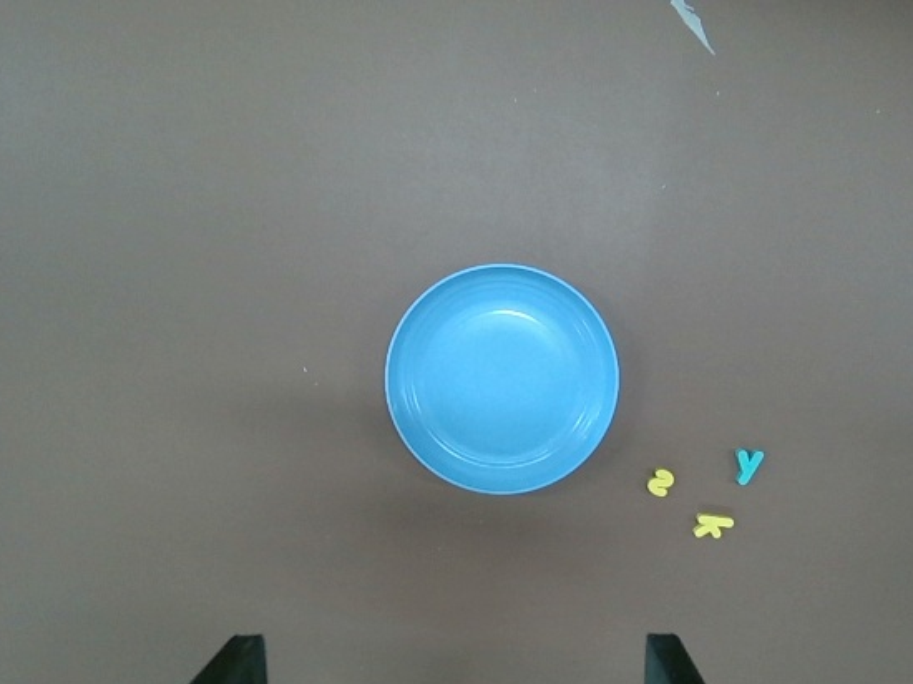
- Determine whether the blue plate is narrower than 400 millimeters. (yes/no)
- yes
